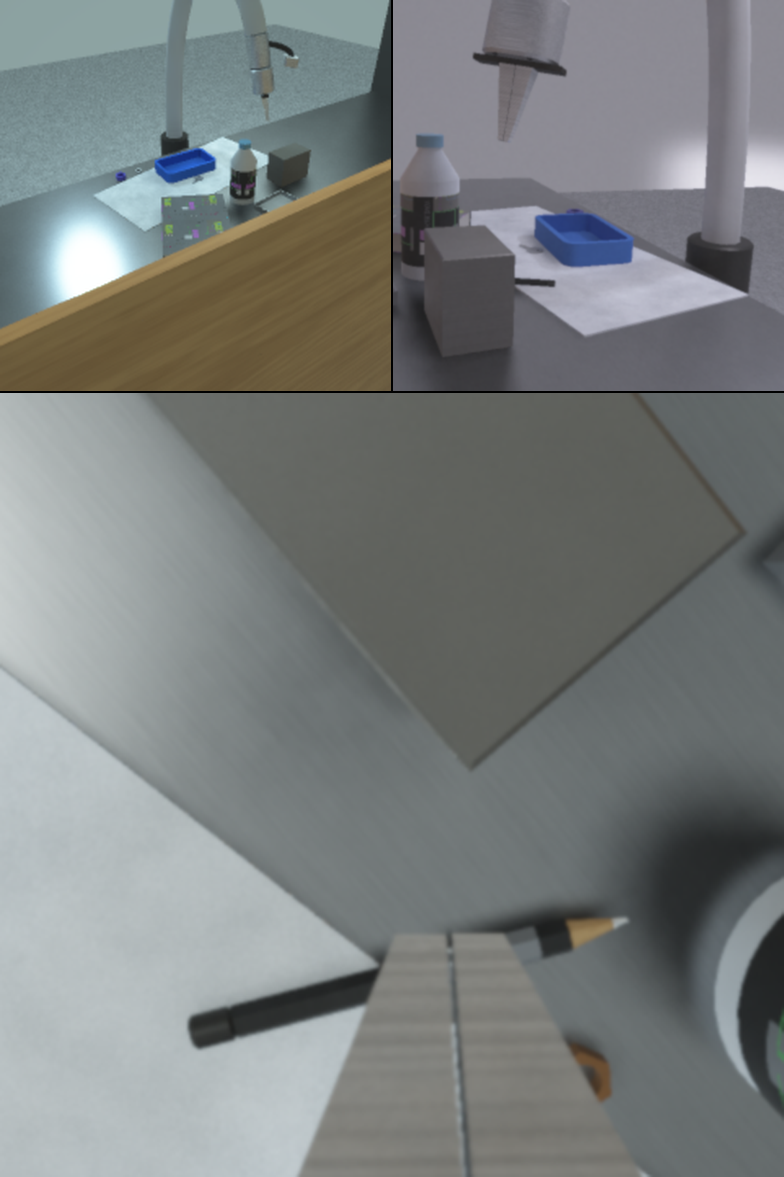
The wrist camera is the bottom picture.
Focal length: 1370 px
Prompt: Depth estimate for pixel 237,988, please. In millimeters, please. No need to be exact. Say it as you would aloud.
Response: Three hundred two millimetres.

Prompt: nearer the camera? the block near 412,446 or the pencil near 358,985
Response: The block.

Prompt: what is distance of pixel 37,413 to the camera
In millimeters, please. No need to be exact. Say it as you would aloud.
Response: Two hundred eighty-one millimetres.

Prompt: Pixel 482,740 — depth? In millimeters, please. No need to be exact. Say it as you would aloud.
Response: Two hundred seventeen millimetres.

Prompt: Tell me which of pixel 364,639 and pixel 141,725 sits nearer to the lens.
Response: Pixel 364,639.

